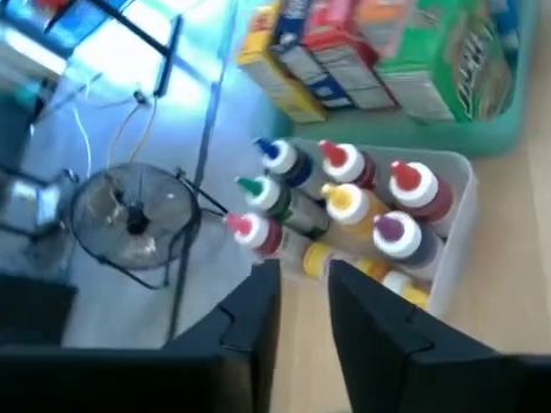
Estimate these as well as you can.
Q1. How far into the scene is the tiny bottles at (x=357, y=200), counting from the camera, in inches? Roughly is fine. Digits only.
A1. 10

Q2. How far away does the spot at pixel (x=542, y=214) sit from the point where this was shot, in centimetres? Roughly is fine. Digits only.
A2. 28

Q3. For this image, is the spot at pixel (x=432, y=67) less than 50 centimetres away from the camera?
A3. yes

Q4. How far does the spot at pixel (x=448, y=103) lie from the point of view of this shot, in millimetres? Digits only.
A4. 260

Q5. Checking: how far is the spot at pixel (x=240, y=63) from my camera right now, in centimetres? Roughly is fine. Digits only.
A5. 38

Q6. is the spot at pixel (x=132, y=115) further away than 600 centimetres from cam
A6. no

